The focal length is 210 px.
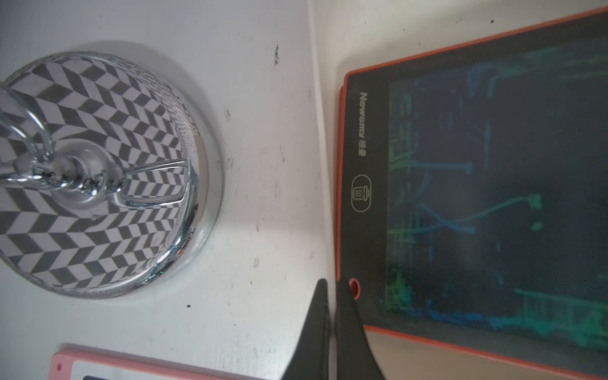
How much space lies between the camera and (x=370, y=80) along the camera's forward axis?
4.93 inches

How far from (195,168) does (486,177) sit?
6.75 inches

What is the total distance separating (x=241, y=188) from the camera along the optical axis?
6.34 inches

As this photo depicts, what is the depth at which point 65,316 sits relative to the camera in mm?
163

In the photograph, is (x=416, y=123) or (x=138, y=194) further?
(x=138, y=194)

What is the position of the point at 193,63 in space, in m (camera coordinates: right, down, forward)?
(-0.100, -0.102, 0.179)

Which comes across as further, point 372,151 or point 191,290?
point 191,290

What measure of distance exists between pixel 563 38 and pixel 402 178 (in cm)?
9.0

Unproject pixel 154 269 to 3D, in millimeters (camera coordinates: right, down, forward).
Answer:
(-109, 49, 147)

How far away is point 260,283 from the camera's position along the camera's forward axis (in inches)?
6.08

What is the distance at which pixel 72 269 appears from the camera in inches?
5.81

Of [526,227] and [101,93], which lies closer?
[526,227]

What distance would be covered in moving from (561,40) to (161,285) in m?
0.270

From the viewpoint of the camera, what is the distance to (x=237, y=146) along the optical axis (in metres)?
0.164

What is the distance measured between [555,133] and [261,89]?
6.79 inches

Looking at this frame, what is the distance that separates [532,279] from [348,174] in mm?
92

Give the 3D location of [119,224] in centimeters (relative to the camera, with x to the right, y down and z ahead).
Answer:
(-13.9, 2.1, 15.2)

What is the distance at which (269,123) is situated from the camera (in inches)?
6.47

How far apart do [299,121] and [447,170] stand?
104 mm

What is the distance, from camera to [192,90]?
0.175 metres

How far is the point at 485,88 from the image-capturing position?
105 millimetres
